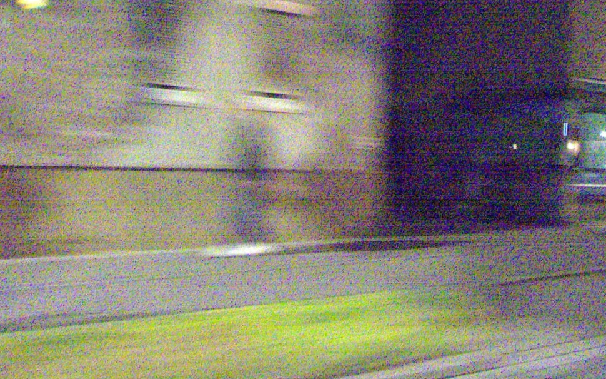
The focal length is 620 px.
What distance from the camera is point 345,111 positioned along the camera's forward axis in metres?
9.41

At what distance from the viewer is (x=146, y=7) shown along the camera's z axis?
8.03 metres

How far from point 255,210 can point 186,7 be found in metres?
2.77

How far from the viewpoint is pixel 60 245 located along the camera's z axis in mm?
7719

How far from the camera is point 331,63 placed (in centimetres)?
925

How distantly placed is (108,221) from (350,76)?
13.3 ft

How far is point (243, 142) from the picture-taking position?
26.2 ft

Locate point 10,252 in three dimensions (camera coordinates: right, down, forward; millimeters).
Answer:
(-3378, 703, 7461)

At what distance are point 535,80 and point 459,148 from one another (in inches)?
132

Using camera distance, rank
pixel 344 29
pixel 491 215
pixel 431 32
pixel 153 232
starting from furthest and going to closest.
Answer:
pixel 431 32, pixel 491 215, pixel 344 29, pixel 153 232

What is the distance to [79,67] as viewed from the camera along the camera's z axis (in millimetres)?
7701

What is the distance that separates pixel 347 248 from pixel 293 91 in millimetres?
2410

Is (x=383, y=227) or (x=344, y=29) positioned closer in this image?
(x=344, y=29)

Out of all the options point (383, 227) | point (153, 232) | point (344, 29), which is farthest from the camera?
point (383, 227)

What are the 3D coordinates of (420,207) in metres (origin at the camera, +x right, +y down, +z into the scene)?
(3.02, 0.43, 15.63)

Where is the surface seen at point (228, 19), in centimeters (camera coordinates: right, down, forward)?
(-101, -226, 852)

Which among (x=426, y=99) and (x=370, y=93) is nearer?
(x=370, y=93)

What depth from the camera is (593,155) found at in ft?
53.9

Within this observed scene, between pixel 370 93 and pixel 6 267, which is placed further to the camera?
pixel 370 93

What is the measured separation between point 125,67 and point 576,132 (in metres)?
14.6

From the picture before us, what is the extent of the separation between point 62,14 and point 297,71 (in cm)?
319

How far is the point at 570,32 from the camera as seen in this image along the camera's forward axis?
16324 mm

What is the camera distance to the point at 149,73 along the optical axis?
8150 mm
